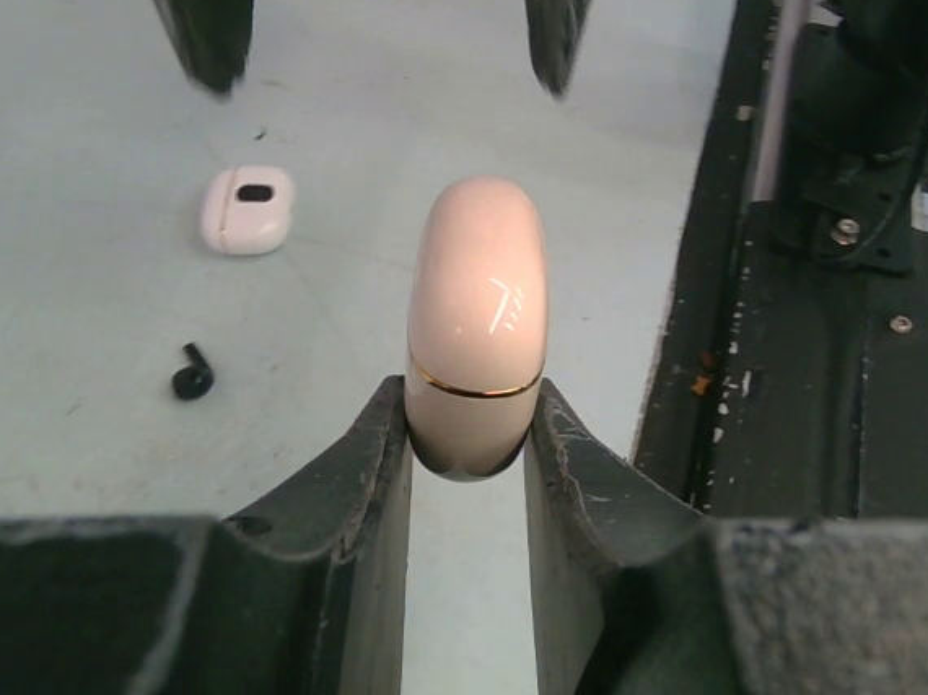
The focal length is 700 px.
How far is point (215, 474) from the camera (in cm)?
29.8
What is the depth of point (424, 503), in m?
0.291
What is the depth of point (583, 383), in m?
0.324
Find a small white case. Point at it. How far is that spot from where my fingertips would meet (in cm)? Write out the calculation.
Where the fingertips would meet: pixel (475, 389), depth ~ 14.9 cm
Small white case: pixel (248, 209), depth ~ 35.2 cm
Forward = object depth - fingertip depth = 35.2 - 14.9 = 20.3 cm
Right of the fingertips ~ -11.8 cm
Down from the fingertips ~ -6.6 cm
Distance = sqrt(forward**2 + right**2 + down**2) = sqrt(20.3**2 + (-11.8)**2 + (-6.6)**2) = 24.4 cm
